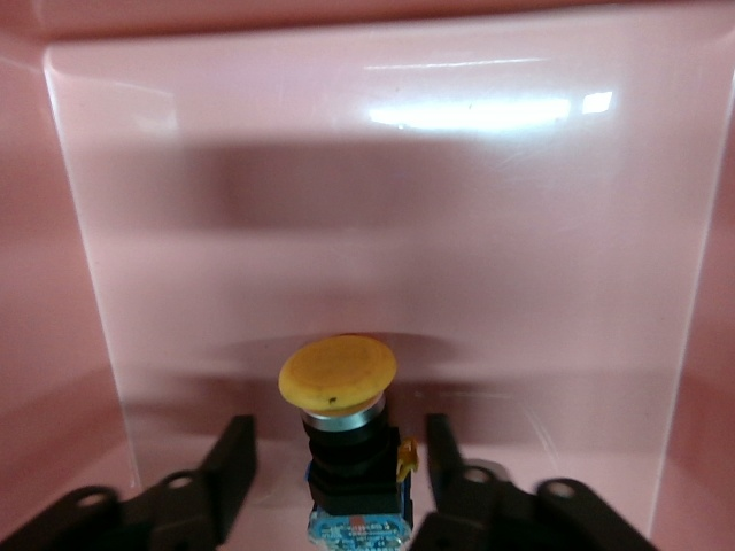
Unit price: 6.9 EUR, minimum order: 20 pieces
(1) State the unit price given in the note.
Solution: 6.9 EUR
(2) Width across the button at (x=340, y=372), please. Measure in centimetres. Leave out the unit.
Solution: 4.1
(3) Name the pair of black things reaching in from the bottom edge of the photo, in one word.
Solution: Gripper
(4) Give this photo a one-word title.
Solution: Button
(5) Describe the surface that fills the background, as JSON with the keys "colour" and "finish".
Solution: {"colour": "pink", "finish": "glossy"}
